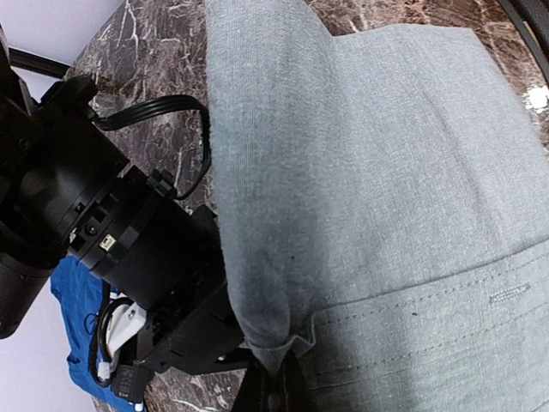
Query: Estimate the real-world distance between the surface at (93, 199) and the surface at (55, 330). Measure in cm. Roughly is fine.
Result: I'd say 52 cm.
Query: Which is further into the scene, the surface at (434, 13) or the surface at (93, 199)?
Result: The surface at (434, 13) is the farther one.
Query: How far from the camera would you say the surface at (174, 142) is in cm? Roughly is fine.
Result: The depth is 29 cm.
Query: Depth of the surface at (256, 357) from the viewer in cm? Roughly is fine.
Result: Around 8 cm.
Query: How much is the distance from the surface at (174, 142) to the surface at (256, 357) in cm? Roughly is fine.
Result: Close to 25 cm.
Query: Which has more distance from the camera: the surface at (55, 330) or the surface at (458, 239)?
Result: It's the surface at (55, 330).
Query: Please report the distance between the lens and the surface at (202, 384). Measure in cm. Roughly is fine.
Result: Around 26 cm.
